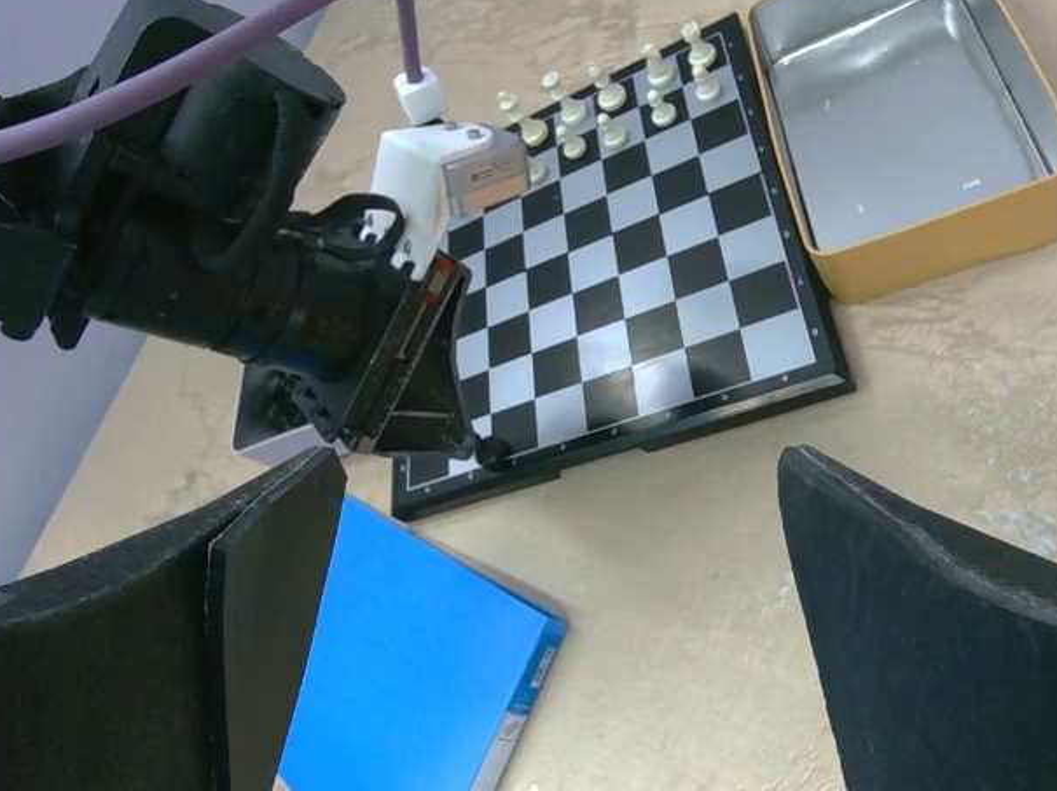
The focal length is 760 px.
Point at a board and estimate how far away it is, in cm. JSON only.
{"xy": [647, 332], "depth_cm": 42.8}
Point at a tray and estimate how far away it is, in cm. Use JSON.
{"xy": [919, 131], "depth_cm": 40.9}
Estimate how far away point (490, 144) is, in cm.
31.7
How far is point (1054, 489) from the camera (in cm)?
31.4
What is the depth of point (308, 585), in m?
0.130
